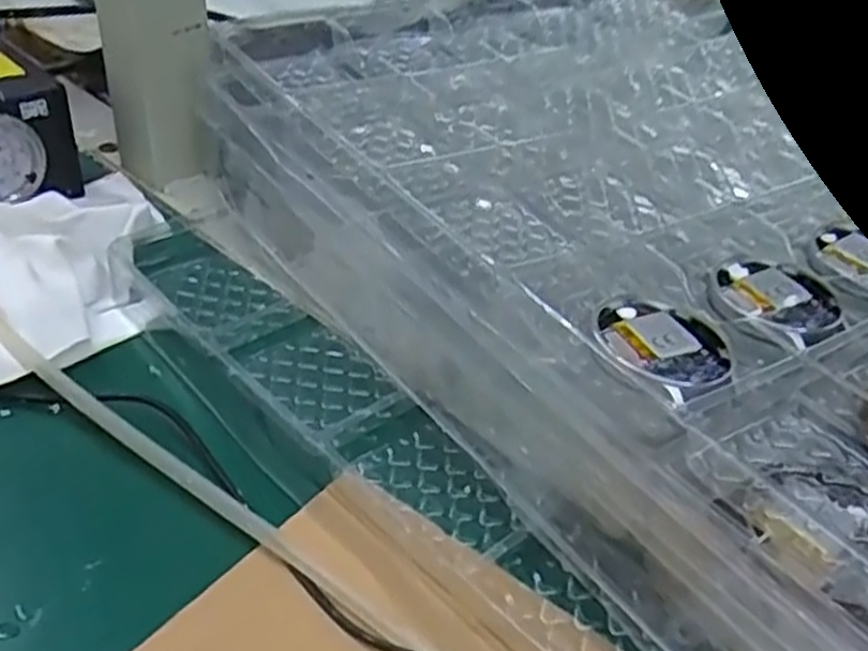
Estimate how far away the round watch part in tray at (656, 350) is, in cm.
25.5
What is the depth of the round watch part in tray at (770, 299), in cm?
28.3
